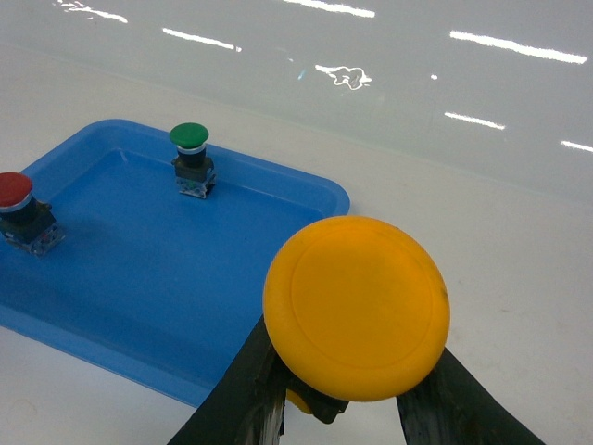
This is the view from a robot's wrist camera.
How wide is the yellow cap at 357,301, so I know how far to open the claw? Use m.
The estimated width of the yellow cap at 357,301 is 0.037 m.

Range to the yellow cap at 357,301? Use m.
The z-distance from the camera to the yellow cap at 357,301 is 0.072 m.

